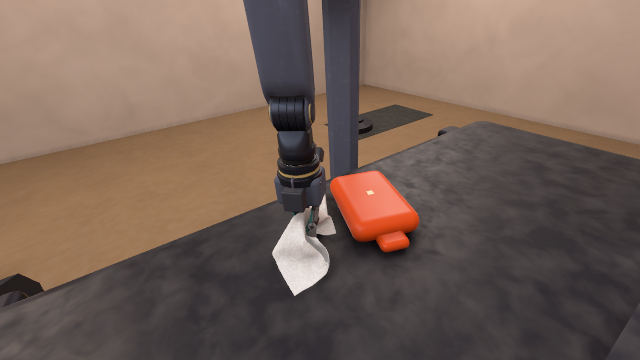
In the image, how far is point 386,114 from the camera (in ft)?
8.49

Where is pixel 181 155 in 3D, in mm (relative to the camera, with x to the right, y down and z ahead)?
(-1115, -197, 2074)

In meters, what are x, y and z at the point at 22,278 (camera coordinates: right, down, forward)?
(-0.975, 0.323, 0.844)

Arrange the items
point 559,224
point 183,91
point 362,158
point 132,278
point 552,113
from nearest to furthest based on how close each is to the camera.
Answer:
point 132,278 → point 559,224 → point 362,158 → point 552,113 → point 183,91

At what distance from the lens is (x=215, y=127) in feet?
8.53

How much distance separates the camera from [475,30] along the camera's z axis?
2.36 m

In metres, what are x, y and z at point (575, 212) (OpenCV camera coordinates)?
(0.493, 0.063, 0.496)

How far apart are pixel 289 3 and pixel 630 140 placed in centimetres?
265.1

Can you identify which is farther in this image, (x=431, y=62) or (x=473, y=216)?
(x=431, y=62)

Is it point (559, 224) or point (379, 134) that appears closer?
point (559, 224)

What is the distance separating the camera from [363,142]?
2063mm

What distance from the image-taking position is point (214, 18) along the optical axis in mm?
2520

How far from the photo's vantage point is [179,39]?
8.016 feet

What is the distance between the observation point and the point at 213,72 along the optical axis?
8.894 ft

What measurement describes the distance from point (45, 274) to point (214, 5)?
2499 mm

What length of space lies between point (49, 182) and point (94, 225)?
2.855 ft

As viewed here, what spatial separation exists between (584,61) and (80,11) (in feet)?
12.53

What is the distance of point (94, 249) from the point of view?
1.22 meters

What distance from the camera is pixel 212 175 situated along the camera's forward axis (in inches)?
69.32

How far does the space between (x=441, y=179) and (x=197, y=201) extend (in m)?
1.35

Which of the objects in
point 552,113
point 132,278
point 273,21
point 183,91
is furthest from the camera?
point 183,91

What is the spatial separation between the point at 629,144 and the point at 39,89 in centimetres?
443.7
